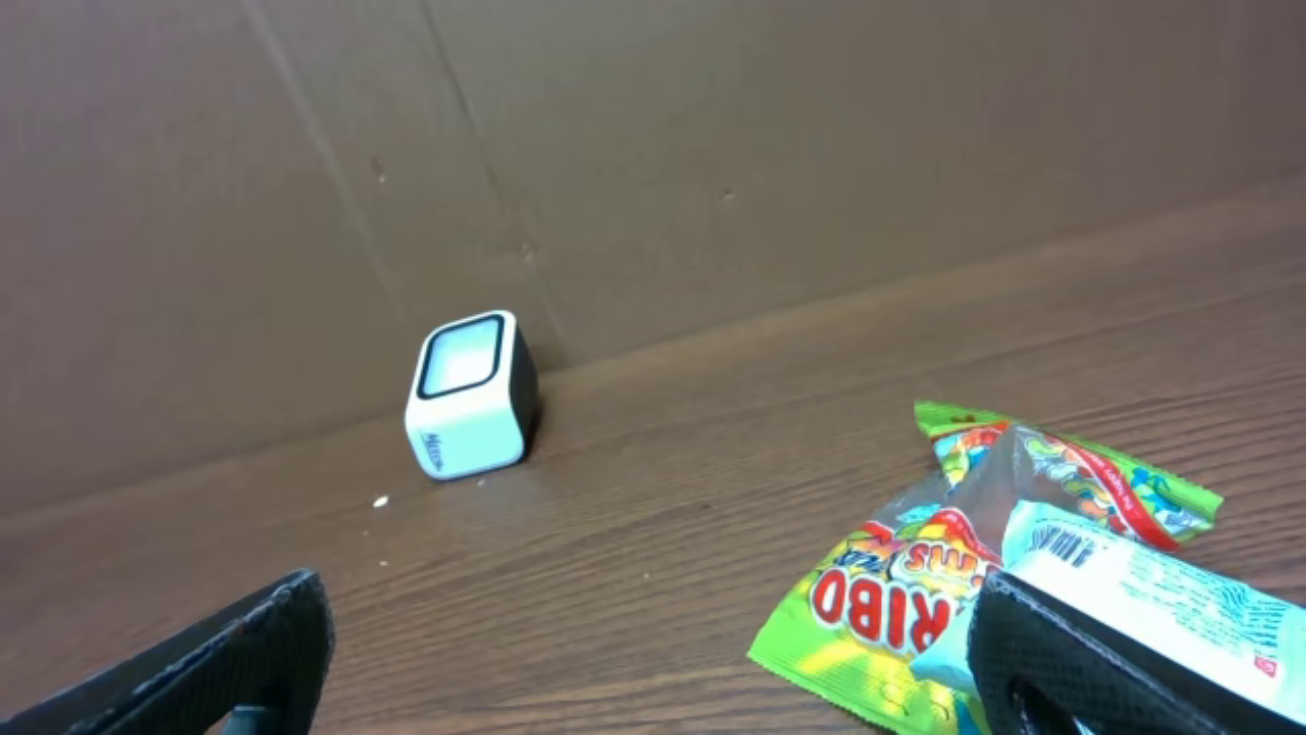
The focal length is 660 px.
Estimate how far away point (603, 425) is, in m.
0.534
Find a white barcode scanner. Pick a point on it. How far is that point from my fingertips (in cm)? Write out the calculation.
Where the fingertips would meet: pixel (645, 607), depth ≈ 9.5 cm
White barcode scanner: pixel (474, 399), depth ≈ 50.7 cm
Forward = object depth − fingertip depth = 50.7 − 9.5 = 41.2 cm
Right of the fingertips ≈ -13.2 cm
Down from the fingertips ≈ -0.8 cm
Distance = √(forward² + right² + down²) = √(41.2² + (-13.2)² + (-0.8)²) = 43.3 cm
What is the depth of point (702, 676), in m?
0.298
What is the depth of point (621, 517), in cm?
42.0
